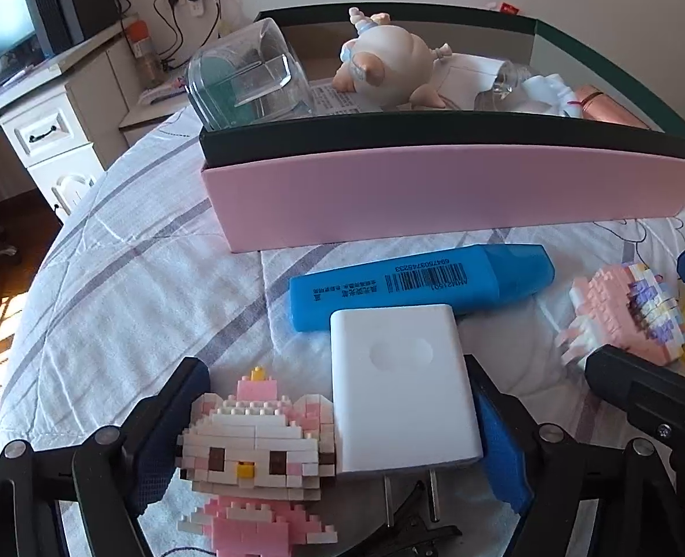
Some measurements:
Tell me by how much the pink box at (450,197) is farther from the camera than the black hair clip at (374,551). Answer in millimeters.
about 65 millimeters
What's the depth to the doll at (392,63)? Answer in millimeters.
about 133 millimeters
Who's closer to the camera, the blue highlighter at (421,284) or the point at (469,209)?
the blue highlighter at (421,284)
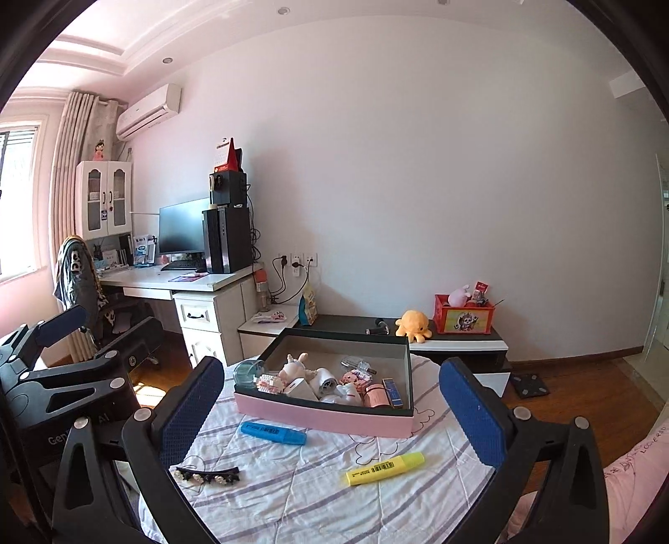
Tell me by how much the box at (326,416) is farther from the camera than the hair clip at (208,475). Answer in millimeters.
about 103 millimeters
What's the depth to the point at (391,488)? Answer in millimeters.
about 240 millimeters
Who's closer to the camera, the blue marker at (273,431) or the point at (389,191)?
the blue marker at (273,431)
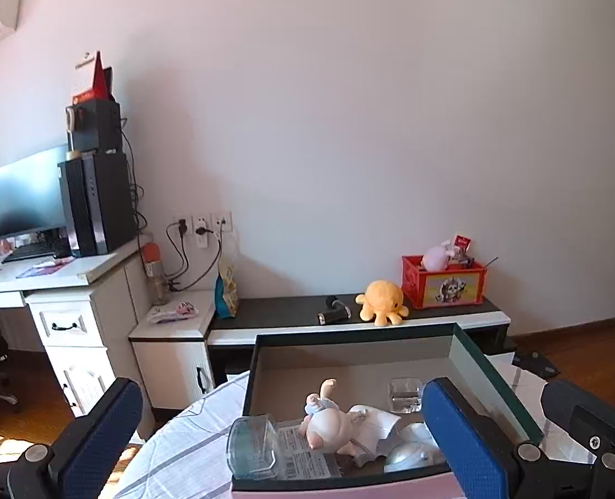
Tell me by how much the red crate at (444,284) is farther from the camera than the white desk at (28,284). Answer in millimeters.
about 446 millimeters
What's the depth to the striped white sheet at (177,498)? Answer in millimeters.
about 232 millimeters
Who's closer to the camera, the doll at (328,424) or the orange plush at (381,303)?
the doll
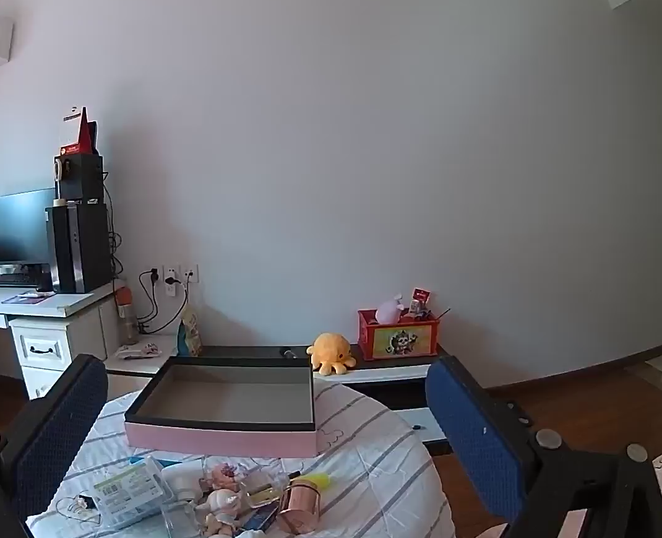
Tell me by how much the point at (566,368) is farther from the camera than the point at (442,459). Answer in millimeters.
about 527 millimeters
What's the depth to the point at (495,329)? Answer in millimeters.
about 1888 millimeters
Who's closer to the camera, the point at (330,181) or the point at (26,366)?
the point at (26,366)
